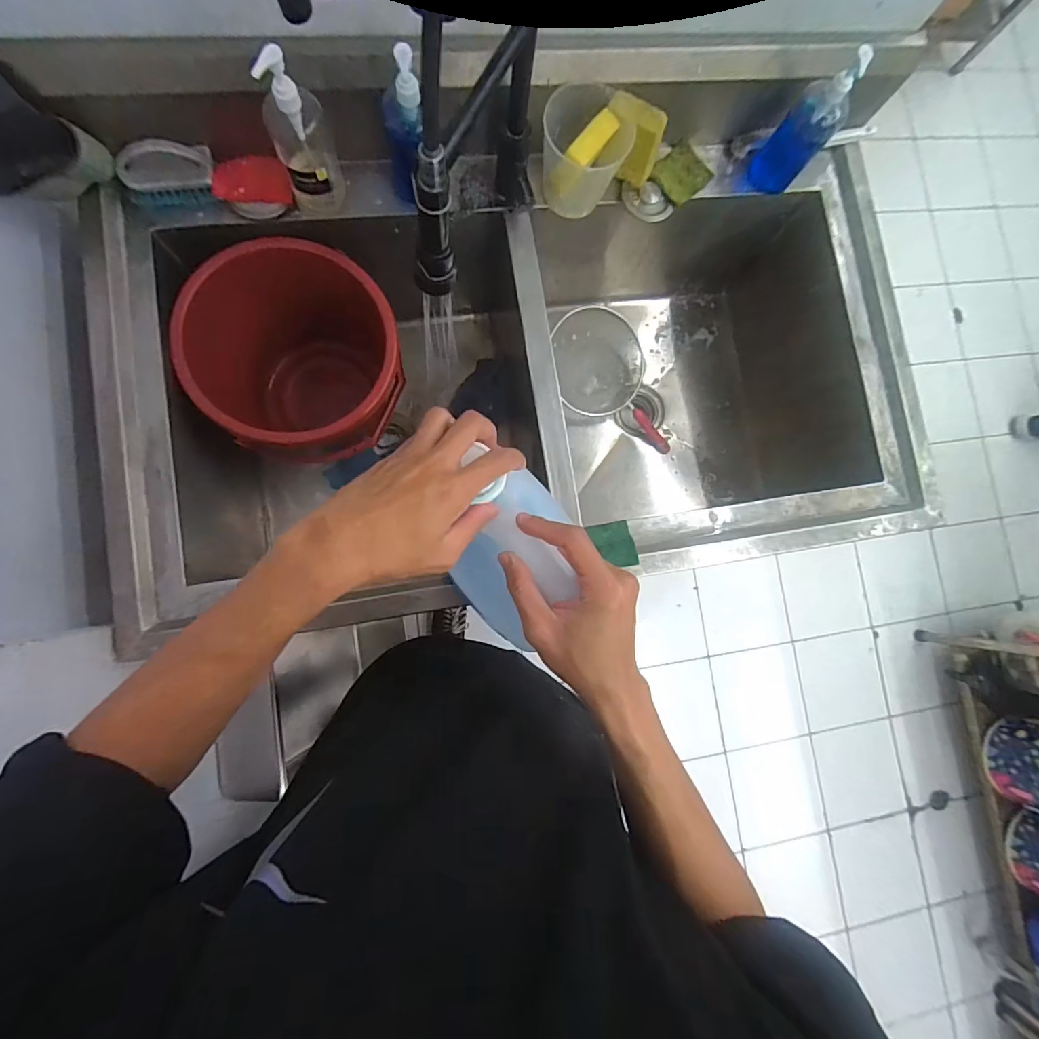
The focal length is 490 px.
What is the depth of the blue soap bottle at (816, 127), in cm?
70.7
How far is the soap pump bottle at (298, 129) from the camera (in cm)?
60.9
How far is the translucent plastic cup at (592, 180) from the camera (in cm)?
70.1
